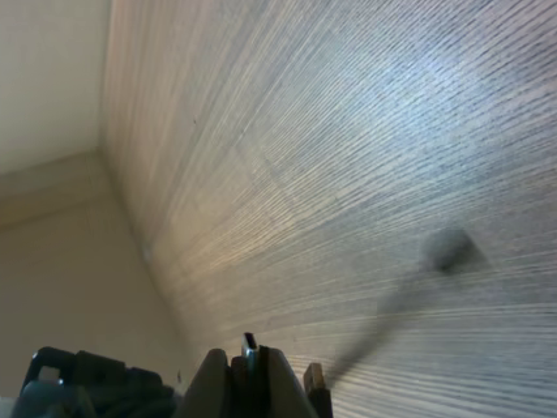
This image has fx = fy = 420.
Q: please estimate depth for the point at (435, 18)
[inches] Leave out the unit.
A: 8.0
Q: Estimate depth: the point at (258, 26). [inches] Leave out the unit.
A: 12.2
Q: Taking depth into account, what's the distance between the point at (391, 348) and the point at (56, 248) in inches? Leave out the unit.
A: 30.5
Q: is the camera less than 20 inches away from the point at (4, 338)
A: no
Q: What's the depth of the point at (54, 238) in this frame in inches? Leave out the unit.
A: 33.9
